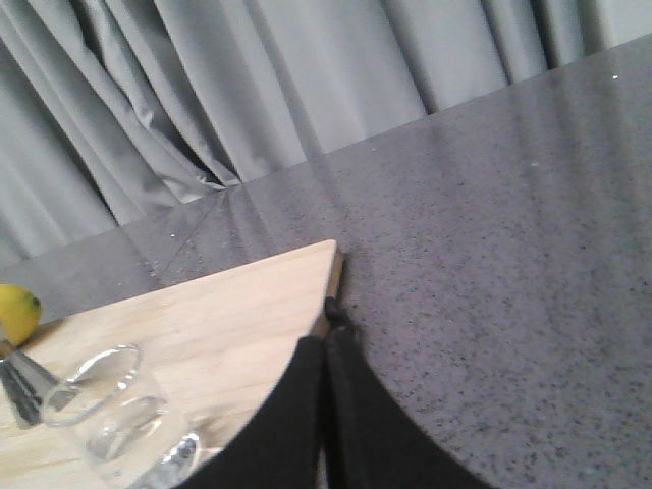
**Question:** gap between jaw tips and the lemon seen at (x=18, y=305)? In cm, please.
**Answer:** 43.3

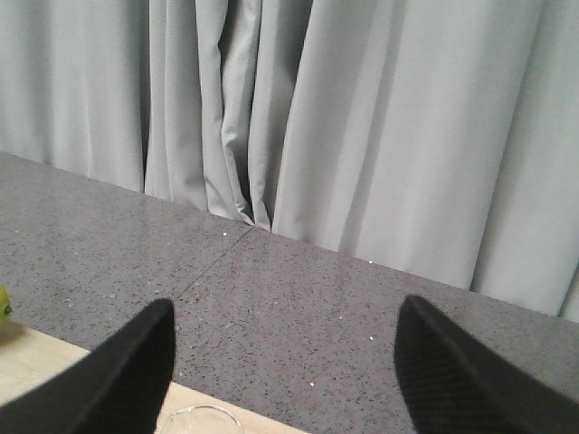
**Question:** gap between jaw tips and the lemon seen at (x=4, y=302)? In cm, please.
**Answer:** 34.5

